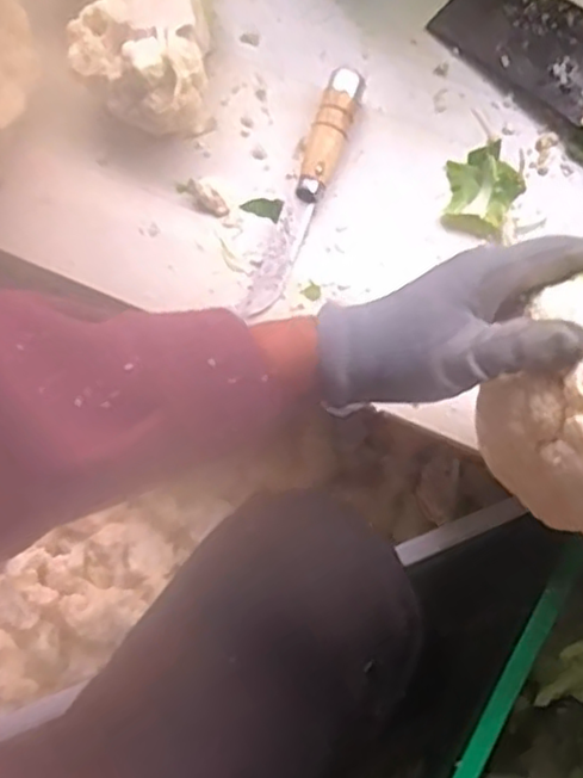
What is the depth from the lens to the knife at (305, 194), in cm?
56.1
